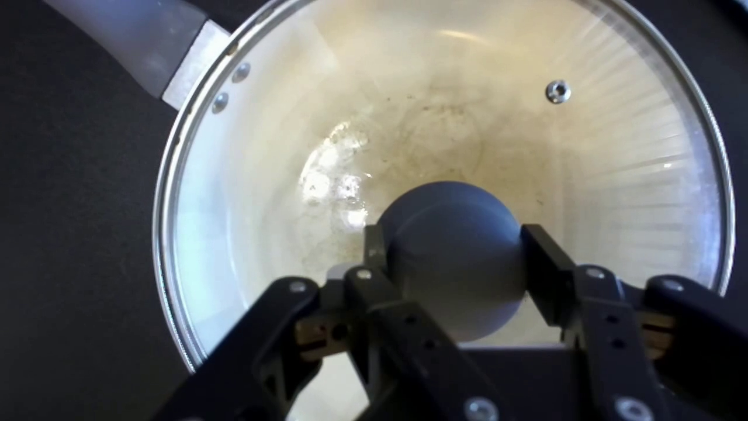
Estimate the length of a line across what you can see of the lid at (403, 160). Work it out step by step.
Real size ≈ 26.6 cm
Opposite edges: (157, 196), (711, 116)
Size in the image = sqrt((711 - 157)^2 + (196 - 116)^2) = 560 px
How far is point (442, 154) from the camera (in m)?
0.26
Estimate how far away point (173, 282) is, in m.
0.22
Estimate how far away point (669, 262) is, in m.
0.22
